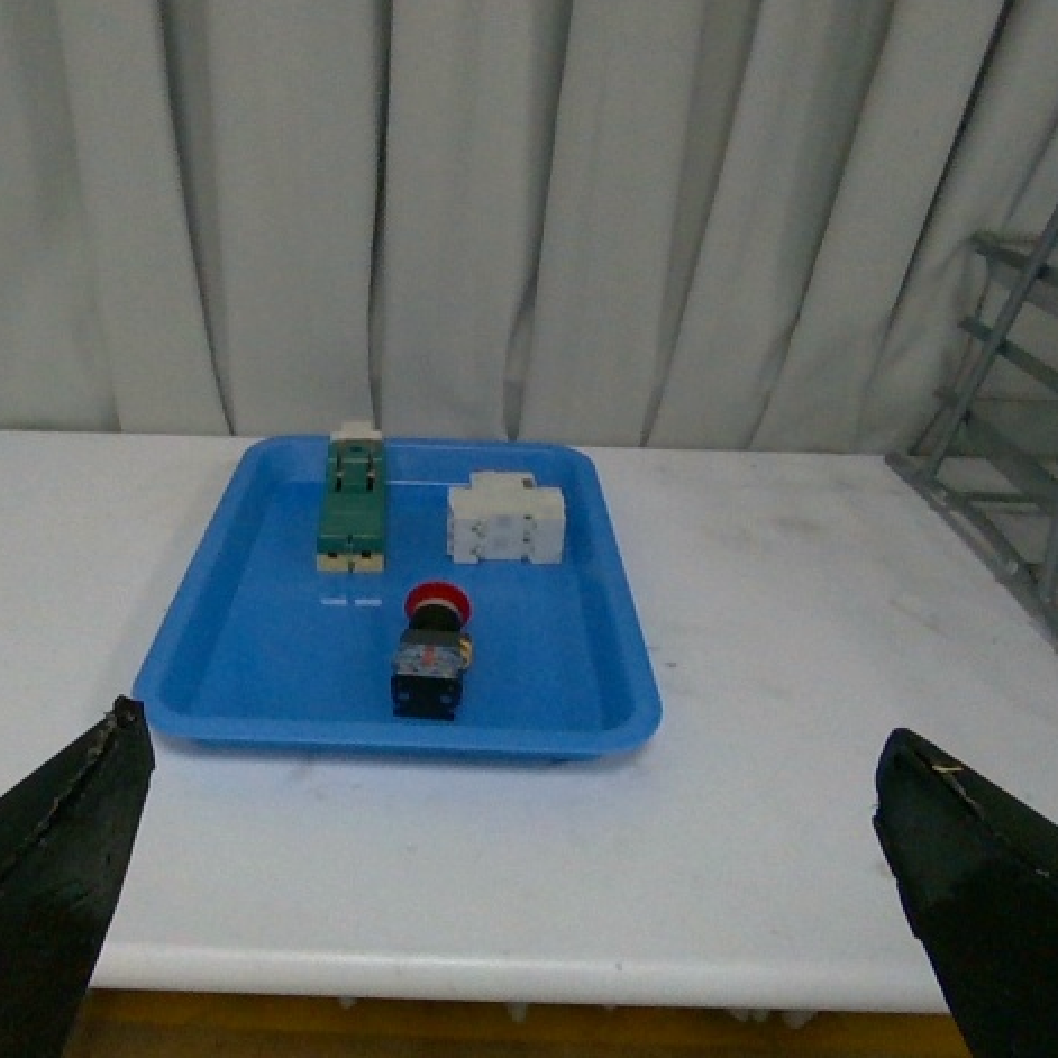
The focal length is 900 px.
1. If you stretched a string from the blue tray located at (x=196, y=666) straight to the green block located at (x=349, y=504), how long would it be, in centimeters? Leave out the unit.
16.7
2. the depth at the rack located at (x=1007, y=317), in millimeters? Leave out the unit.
619
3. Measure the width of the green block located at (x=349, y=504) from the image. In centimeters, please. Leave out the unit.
4.3
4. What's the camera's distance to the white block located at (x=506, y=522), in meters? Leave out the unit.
0.598
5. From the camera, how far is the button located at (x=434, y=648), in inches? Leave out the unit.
19.0
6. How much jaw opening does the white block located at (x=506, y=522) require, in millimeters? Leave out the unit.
78
